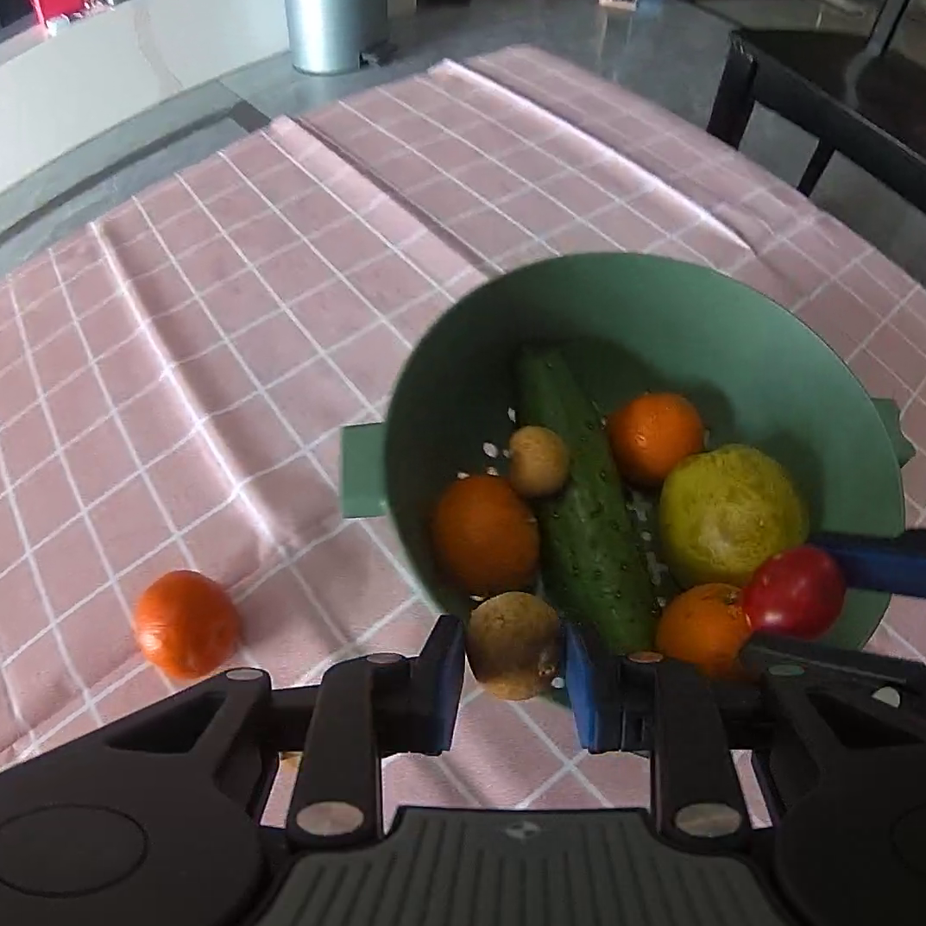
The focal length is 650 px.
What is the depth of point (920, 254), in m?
1.174
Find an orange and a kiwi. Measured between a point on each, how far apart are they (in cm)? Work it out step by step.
Orange: at (186, 624), depth ≈ 21.5 cm
Kiwi: at (512, 654), depth ≈ 14.1 cm
Offset in the image plane ≈ 12.4 cm
Depth offset = 21.5 − 14.1 = 7.4 cm
Straight-line distance = √(offset in the image plane² + depth offset²) = √(12.4² + 7.4²) = 14.4 cm
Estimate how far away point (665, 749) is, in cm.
7.5
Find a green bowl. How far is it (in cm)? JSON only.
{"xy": [691, 292], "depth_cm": 27.3}
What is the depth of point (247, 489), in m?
0.278
